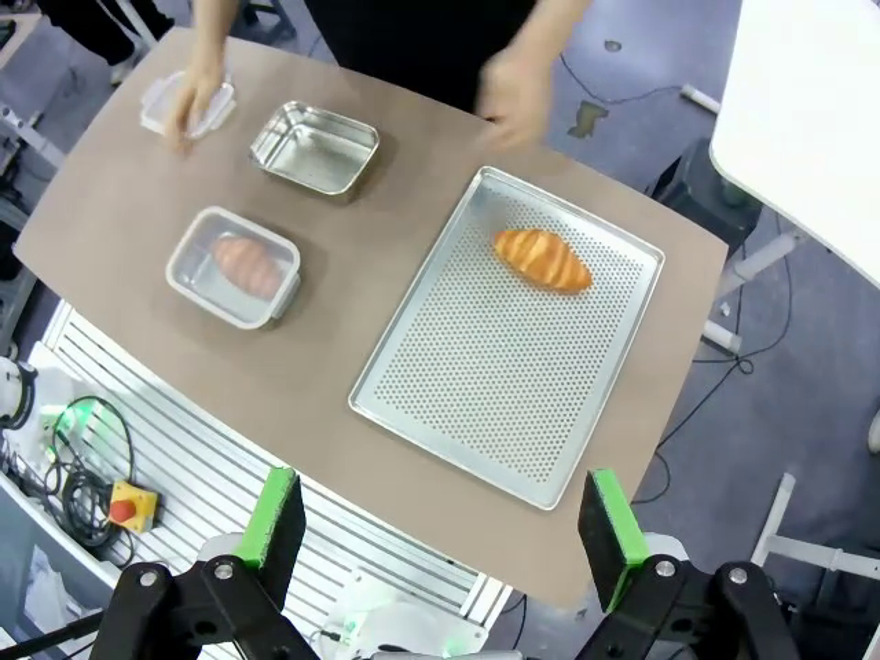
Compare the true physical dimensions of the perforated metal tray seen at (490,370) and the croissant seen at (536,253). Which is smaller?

croissant

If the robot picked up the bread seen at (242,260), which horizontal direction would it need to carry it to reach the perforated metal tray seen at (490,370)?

right

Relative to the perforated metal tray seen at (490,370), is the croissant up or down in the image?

up

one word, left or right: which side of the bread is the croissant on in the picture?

right

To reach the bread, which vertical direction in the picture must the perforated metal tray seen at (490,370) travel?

up

